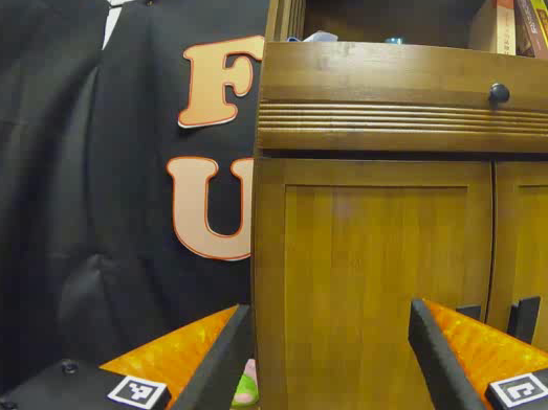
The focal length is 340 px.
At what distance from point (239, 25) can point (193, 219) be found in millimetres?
730

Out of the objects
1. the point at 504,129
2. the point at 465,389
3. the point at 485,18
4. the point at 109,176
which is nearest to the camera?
the point at 465,389

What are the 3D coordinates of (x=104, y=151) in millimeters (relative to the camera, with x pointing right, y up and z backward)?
(-520, 162, -913)

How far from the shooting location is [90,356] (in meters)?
0.784

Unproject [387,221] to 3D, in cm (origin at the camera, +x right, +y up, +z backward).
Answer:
(12.6, -2.3, -36.2)

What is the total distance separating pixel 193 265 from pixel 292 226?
0.683 meters

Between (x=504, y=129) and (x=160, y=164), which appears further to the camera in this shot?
(x=160, y=164)

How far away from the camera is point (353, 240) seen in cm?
36.8

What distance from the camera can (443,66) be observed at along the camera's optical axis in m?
0.340

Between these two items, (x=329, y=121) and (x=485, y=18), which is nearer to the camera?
(x=329, y=121)

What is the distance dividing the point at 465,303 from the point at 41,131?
3.315 ft

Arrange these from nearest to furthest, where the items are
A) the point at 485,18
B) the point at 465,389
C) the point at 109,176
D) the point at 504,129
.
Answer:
the point at 465,389 < the point at 504,129 < the point at 485,18 < the point at 109,176

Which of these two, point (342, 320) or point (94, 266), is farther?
point (94, 266)

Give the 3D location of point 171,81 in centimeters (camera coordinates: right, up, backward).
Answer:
(-34.4, 43.4, -97.4)

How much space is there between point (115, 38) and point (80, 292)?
0.956 meters

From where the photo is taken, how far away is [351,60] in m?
0.361

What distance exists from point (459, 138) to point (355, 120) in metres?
0.125

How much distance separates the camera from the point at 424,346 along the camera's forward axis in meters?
0.120

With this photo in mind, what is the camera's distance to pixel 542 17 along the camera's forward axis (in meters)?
0.429

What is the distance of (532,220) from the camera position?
332 mm

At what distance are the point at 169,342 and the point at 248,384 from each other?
2.133 ft

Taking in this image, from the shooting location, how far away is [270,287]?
0.378 metres

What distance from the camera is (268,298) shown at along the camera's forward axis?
0.379 meters
